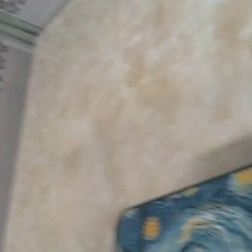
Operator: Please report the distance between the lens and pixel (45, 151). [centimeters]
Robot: 63.0 cm, roughly.
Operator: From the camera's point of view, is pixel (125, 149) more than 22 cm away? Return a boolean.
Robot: True
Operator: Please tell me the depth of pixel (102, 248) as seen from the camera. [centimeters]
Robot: Maybe 42.2 cm.
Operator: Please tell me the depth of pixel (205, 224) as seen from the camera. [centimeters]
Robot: 20.1 cm, roughly.
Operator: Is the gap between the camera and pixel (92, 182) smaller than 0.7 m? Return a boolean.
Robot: True
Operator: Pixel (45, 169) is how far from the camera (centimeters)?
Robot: Looks like 61.1 cm.
